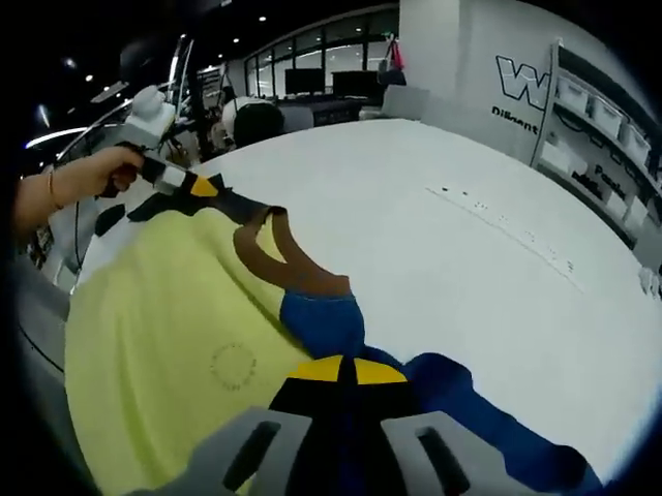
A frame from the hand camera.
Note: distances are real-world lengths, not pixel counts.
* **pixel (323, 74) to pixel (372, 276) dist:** 3065 mm.
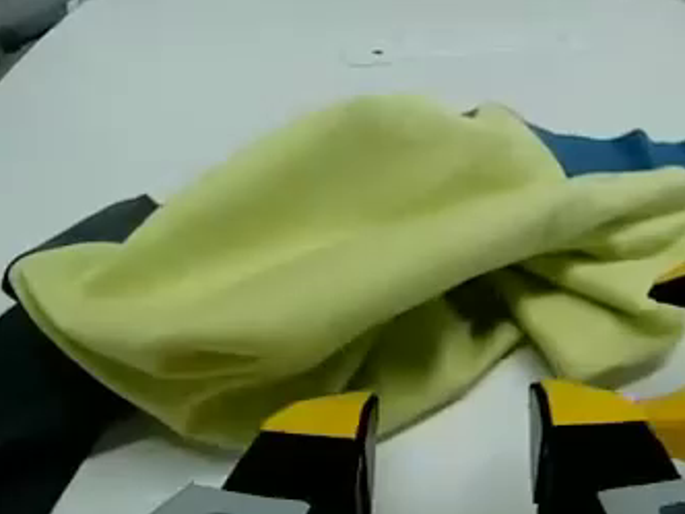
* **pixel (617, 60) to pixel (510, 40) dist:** 126 mm.
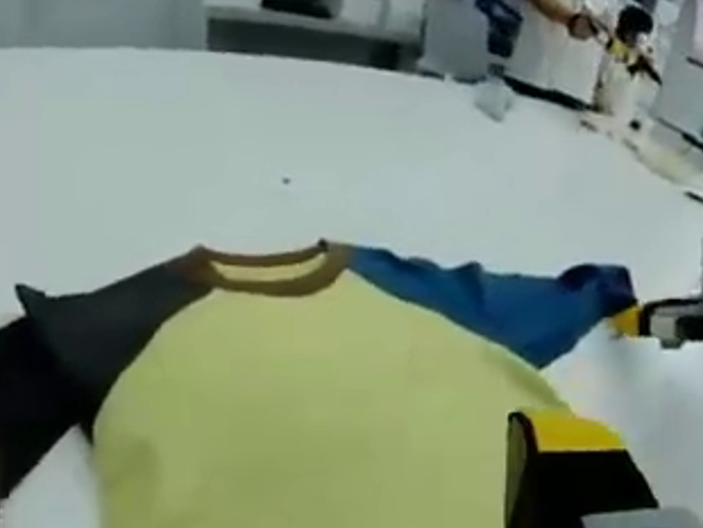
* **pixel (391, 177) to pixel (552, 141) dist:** 652 mm.
